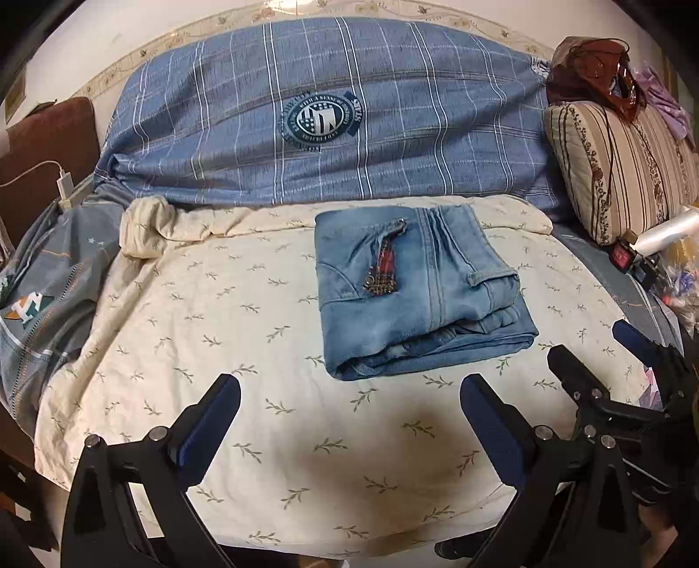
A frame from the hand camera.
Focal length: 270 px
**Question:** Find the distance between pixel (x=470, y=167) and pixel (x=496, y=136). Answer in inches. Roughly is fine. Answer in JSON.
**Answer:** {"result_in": 5}

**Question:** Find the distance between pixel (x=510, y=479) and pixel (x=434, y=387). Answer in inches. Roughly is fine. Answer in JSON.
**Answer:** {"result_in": 6}

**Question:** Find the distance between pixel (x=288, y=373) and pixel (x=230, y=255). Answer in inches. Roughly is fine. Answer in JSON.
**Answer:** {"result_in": 9}

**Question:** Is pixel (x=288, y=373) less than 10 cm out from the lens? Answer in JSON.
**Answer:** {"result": false}

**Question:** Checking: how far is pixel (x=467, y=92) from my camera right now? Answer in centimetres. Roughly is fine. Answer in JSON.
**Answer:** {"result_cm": 39}

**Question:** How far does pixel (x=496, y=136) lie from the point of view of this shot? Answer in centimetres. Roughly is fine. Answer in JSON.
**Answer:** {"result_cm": 43}

